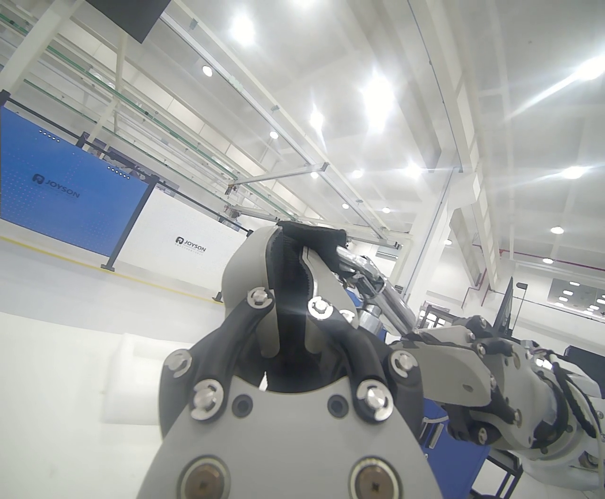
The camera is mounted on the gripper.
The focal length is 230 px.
In this photo, of point (363,123) and point (492,229), the one closer to the camera is point (363,123).
Of point (420,283) and point (90,175), the one nearer the lens is point (90,175).
In this image, the depth of point (235,53) is roughly 12.3 feet.
The distance from the camera to point (241,60) is 12.6 feet.
From the lens, point (445,133) is about 12.7 feet away.
